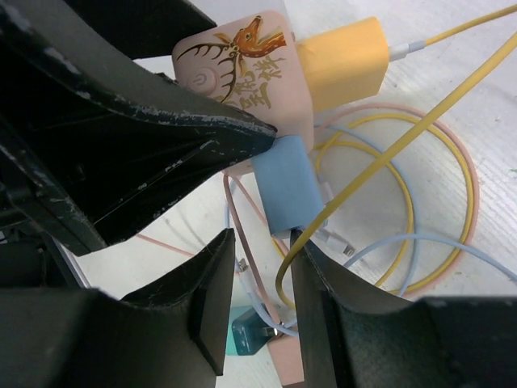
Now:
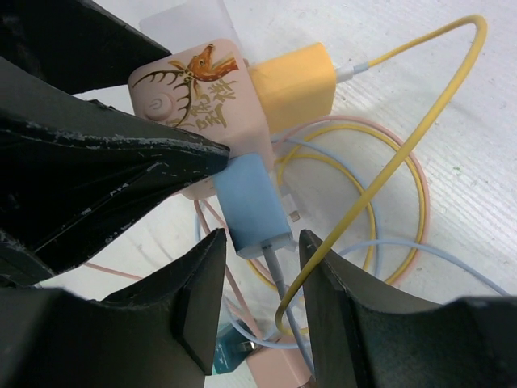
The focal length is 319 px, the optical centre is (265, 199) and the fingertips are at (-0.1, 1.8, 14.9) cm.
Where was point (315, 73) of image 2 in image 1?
[367, 51]
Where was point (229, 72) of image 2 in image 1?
[276, 48]
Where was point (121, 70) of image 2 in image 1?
[166, 40]
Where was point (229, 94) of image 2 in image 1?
[275, 72]
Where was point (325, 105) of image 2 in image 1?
[374, 85]
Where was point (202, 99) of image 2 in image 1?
[247, 76]
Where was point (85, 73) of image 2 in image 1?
[131, 42]
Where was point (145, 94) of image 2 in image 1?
[189, 67]
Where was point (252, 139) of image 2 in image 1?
[296, 121]
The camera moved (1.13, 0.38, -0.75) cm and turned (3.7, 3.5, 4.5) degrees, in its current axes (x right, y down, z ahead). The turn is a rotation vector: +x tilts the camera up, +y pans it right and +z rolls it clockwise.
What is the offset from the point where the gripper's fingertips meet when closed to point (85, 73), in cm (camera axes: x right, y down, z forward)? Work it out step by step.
In image 1: (131, 42)
Lens distortion: small, but the shift is too small to rely on once the turn is undone
Depth by eye ≈ 14.3 cm
Right of the camera = (x - centre x) * depth / focal length = (85 - 265) * 14.3 / 319 = -8.1 cm
Down from the camera = (y - centre y) * depth / focal length = (73 - 199) * 14.3 / 319 = -5.6 cm
Offset = (right, down, depth) - fingertips = (-8.1, -5.6, 14.3) - (-0.1, 1.8, 14.9) = (-8.0, -7.4, -0.6) cm
Between the fingers? no
